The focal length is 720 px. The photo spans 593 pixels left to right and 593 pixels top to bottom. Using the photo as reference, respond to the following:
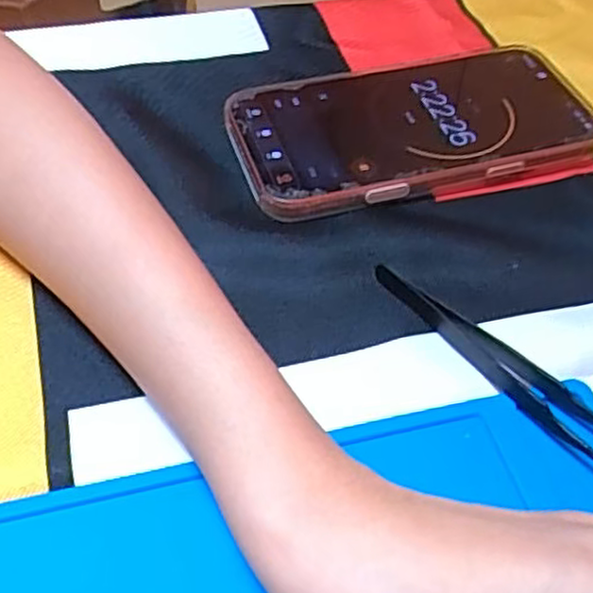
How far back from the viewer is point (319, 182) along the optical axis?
11.81 inches

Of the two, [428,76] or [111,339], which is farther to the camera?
[428,76]

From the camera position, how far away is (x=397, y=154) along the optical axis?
31.6cm

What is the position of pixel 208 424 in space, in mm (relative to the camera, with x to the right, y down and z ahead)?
(-23, 33, 185)

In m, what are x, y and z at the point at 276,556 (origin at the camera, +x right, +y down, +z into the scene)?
(-0.005, 0.062, 0.170)

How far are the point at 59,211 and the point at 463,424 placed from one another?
150 millimetres

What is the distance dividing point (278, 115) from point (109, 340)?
14.8 centimetres

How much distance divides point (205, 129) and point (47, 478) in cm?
18.0

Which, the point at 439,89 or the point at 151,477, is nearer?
the point at 151,477

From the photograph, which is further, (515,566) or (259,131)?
(259,131)

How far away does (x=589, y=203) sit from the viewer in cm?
31.8

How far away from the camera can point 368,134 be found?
0.325 m

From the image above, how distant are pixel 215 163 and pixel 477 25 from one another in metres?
0.189

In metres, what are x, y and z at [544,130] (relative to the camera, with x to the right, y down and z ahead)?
(0.111, -0.074, 0.325)

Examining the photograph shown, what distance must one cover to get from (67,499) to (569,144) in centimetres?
25.5

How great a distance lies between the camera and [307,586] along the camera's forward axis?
0.165 meters

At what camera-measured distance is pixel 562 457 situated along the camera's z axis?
23.5cm

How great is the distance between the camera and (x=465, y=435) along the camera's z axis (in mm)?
240

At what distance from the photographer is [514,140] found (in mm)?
320

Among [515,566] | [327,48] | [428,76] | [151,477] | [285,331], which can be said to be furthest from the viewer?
[327,48]

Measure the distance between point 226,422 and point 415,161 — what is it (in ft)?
0.565

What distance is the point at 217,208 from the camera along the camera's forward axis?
0.978ft

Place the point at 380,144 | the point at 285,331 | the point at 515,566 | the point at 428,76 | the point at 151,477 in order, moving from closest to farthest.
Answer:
1. the point at 515,566
2. the point at 151,477
3. the point at 285,331
4. the point at 380,144
5. the point at 428,76
